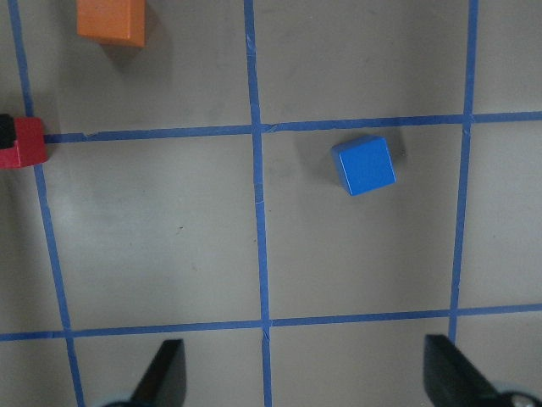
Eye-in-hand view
How far do I shift left or right to line up with the red block at x=27, y=152 in millimeters?
left by 265 millimetres
how far forward must the claw go to be level with the red block at x=27, y=152
(Unit: millimeters)
254 millimetres
